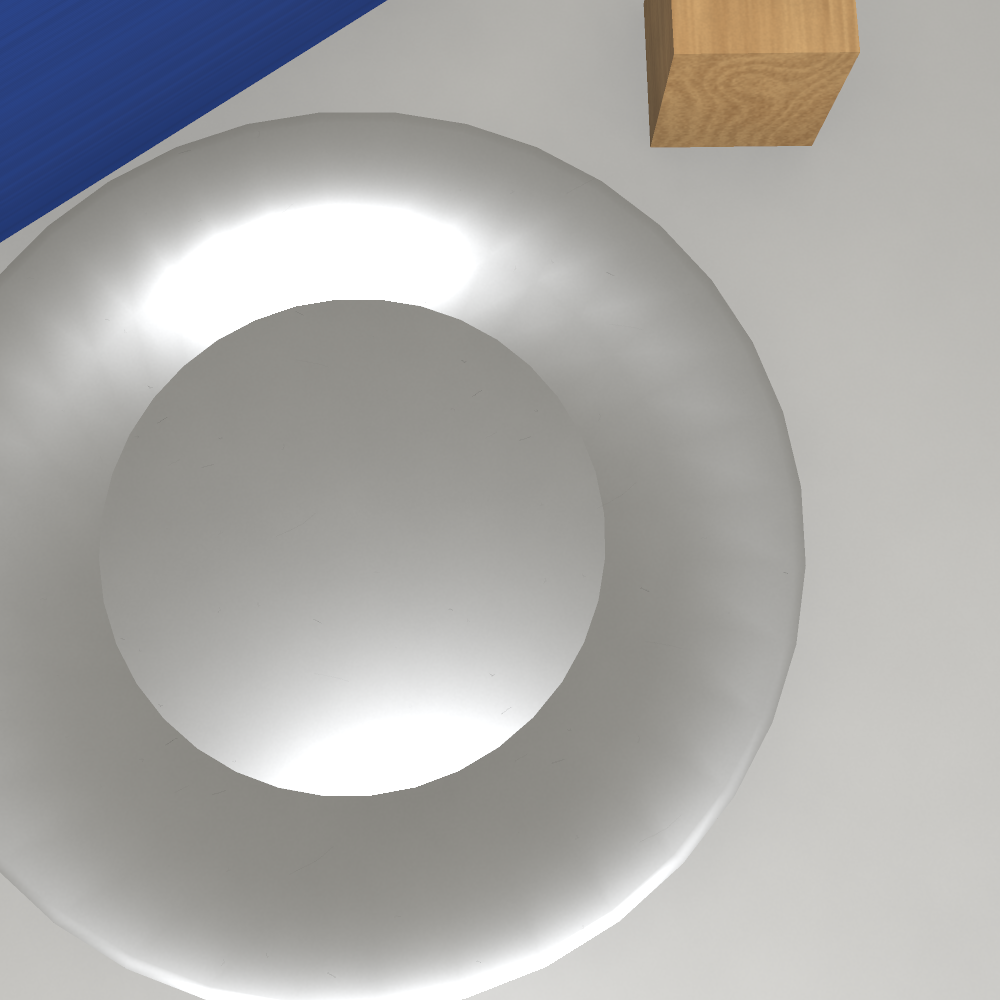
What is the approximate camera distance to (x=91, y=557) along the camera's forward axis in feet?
1.020

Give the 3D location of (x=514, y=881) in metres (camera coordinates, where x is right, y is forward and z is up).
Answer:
(0.003, 0.286, -0.091)

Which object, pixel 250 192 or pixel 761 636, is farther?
pixel 250 192

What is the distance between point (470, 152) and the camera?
1.063ft

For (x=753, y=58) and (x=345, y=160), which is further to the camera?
(x=345, y=160)

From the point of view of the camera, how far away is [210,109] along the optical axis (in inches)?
13.51

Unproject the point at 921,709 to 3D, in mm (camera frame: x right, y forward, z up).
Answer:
(108, 308, -54)

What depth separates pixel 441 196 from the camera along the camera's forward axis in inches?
12.78

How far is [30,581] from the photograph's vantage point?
305 millimetres

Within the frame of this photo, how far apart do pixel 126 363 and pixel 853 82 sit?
22.0 centimetres

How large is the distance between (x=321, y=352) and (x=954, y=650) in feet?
0.605

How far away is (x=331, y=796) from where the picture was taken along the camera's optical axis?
0.299 metres

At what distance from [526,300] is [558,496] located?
0.177ft

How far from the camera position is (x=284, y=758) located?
11.85 inches

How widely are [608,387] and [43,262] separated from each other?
0.501ft

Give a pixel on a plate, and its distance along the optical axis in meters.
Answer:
[375, 561], 0.312 meters

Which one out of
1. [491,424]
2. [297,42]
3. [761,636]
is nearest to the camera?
[761,636]

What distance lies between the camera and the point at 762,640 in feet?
0.972
